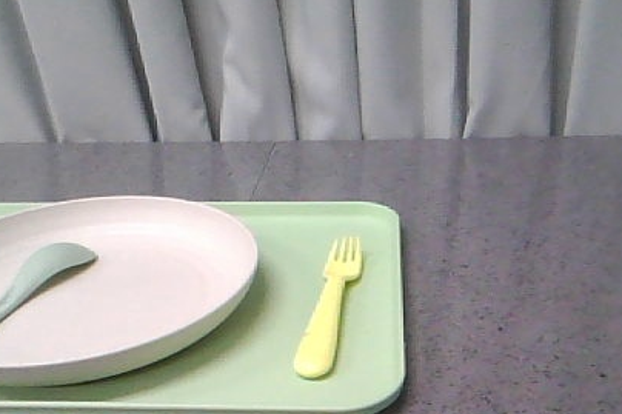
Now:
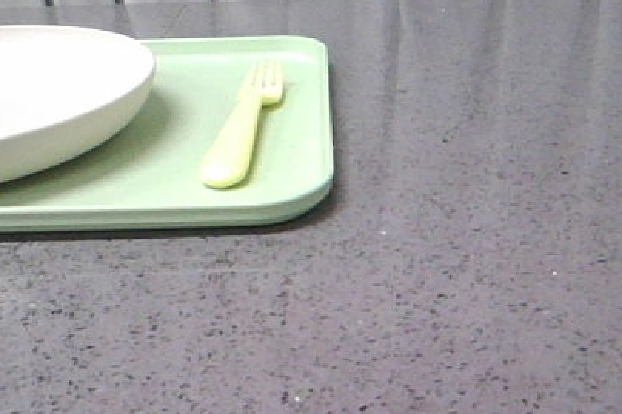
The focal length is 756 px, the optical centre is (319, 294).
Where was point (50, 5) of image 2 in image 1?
[156, 140]
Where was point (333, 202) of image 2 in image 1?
[403, 397]
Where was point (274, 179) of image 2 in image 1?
[355, 370]
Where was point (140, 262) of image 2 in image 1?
out of view
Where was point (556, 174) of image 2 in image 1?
[595, 377]
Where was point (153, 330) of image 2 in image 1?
out of view
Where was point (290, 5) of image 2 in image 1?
[366, 148]
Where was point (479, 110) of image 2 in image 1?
[531, 292]
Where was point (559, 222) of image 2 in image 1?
out of view
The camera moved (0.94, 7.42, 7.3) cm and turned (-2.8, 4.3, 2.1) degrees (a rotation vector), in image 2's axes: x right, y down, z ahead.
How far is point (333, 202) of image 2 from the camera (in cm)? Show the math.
In image 1: (403, 397)
Lens distortion: small
Without the rotation = (403, 397) rotated by (2.8, -4.3, -2.1) degrees = (349, 357)
Shift in y = 357 - 202 = 155 px
Pixels from centre = 357 - 294 = 63 px
Depth = (focal length × move down - pixels from centre × move ahead) / shift = (756 × 7.42 - 63 × 7.3) / 155 = (5609.52 - 459.9) / 155 = 5149.62 / 155 = 33.2 cm
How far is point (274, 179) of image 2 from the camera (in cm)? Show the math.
In image 1: (355, 370)
Lens distortion: small
Without the rotation = (355, 370) rotated by (2.8, -4.3, -2.1) degrees = (300, 332)
Shift in y = 332 - 179 = 153 px
Pixels from centre = 332 - 294 = 38 px
Depth = (focal length × move down - pixels from centre × move ahead) / shift = (756 × 7.42 - 38 × 7.3) / 153 = (5609.52 - 277.4) / 153 = 5332.12 / 153 = 34.9 cm
